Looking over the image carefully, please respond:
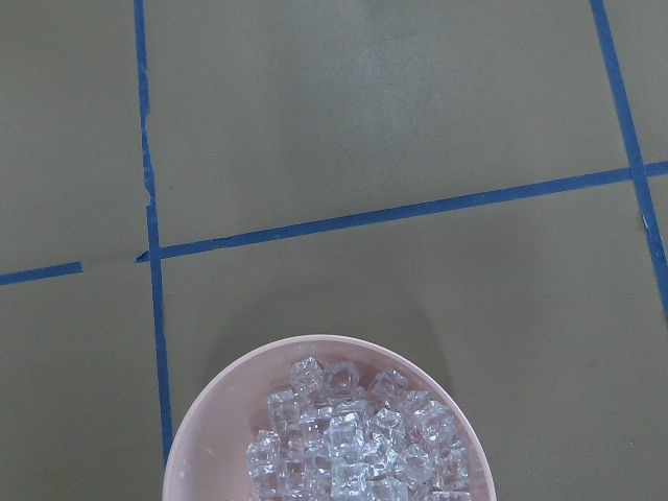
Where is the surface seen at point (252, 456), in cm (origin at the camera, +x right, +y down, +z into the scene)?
(-6.0, 15.0, 34.9)

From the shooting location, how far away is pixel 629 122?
0.38m

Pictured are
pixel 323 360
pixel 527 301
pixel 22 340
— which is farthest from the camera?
pixel 22 340

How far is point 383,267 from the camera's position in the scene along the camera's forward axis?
398 mm

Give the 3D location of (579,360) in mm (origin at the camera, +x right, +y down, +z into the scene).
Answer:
(185, 85, 365)

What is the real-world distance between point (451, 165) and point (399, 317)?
13.3 centimetres

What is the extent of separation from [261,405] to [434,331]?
0.482 ft

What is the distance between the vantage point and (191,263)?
16.77 inches

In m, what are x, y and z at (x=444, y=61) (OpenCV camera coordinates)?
(0.093, -0.161, 0.412)

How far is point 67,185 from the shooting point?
1.500ft

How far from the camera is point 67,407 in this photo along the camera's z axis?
42.8cm

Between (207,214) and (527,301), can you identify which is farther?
(207,214)

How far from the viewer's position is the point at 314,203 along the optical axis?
1.361 feet

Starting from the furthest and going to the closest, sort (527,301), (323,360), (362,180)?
(362,180), (527,301), (323,360)

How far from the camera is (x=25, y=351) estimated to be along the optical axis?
1.448 ft

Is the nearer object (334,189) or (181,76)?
(334,189)

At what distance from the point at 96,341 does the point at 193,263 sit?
113 millimetres

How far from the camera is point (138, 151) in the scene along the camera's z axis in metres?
0.45

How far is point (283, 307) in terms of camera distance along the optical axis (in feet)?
1.34

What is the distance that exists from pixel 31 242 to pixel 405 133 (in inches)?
14.23

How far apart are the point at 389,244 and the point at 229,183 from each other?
0.15 m

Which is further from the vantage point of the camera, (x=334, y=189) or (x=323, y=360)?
(x=334, y=189)

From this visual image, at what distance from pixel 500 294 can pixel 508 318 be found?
20 millimetres
